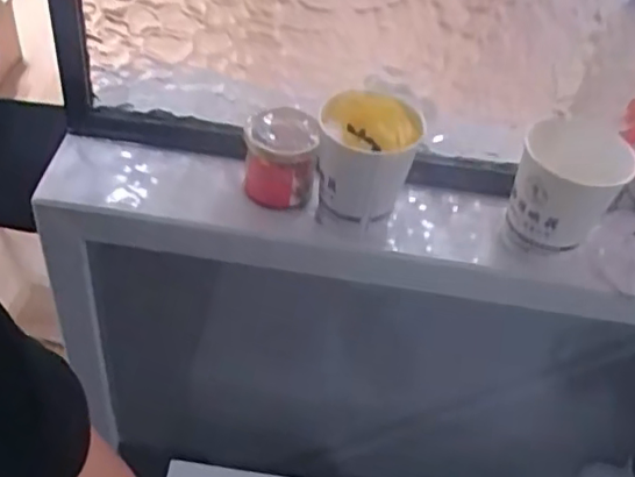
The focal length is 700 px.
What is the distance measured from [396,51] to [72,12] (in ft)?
0.738

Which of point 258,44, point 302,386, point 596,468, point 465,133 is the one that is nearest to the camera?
point 258,44

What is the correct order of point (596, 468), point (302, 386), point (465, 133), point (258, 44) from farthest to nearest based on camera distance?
point (302, 386), point (596, 468), point (465, 133), point (258, 44)

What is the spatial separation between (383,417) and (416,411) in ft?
0.120

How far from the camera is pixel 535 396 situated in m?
0.647

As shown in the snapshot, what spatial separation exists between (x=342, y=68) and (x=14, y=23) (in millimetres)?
1786

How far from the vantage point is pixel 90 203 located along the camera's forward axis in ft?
1.634

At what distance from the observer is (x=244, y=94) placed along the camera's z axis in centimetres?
51.5

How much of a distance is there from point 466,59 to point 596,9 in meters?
0.085

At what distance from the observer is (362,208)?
1.612ft

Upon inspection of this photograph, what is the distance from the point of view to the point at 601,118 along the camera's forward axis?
20.35 inches

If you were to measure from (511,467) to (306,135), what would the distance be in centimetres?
39.9

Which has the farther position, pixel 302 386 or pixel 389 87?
pixel 302 386

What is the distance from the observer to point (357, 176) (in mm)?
471

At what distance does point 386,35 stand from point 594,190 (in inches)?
6.70

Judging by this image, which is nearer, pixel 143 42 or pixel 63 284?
pixel 143 42

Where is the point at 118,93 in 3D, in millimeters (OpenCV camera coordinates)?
(-153, -111, 531)

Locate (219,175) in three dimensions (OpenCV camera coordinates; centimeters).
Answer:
(-7.6, -4.9, 53.9)

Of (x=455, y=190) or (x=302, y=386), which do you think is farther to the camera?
(x=302, y=386)

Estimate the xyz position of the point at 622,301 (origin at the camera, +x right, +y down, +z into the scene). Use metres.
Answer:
(0.215, 0.045, 0.506)

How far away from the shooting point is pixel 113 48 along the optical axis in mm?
500

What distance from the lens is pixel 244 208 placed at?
0.523 m

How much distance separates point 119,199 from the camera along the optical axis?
51.0cm
